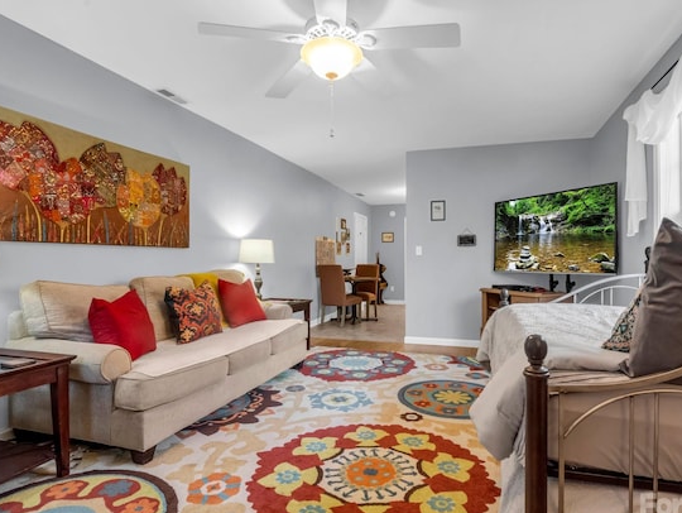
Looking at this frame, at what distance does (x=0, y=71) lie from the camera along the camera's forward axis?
7.73 ft

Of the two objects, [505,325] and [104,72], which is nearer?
[505,325]

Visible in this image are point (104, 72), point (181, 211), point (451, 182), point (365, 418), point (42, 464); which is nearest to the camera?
point (42, 464)

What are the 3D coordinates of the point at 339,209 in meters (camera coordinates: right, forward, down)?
(-0.02, 7.42, -0.92)

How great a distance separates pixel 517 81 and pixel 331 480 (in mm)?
3073

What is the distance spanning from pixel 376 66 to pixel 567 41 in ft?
4.14

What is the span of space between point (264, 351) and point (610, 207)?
3.21m

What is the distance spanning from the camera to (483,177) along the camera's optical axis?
464 centimetres

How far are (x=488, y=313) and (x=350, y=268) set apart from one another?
4.07 m

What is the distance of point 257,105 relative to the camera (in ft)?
11.6

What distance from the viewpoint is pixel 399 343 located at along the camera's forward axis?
4.84 meters

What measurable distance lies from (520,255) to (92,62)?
4.28m

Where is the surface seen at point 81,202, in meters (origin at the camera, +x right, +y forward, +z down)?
(-1.79, 2.75, -0.37)

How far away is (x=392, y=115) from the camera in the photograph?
3.70 m

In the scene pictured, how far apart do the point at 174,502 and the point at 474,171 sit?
4.40m

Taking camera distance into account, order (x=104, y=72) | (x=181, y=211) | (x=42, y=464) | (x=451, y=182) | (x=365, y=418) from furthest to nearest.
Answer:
(x=451, y=182)
(x=181, y=211)
(x=104, y=72)
(x=365, y=418)
(x=42, y=464)

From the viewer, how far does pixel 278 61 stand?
2747mm

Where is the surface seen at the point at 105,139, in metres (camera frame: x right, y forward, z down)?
(-1.74, 2.95, -0.86)

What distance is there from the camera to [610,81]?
9.50 feet

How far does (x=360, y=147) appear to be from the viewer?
475 centimetres

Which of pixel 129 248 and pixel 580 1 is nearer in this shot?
pixel 580 1

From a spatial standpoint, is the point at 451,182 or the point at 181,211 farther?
the point at 451,182

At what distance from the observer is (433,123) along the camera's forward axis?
3.89 meters
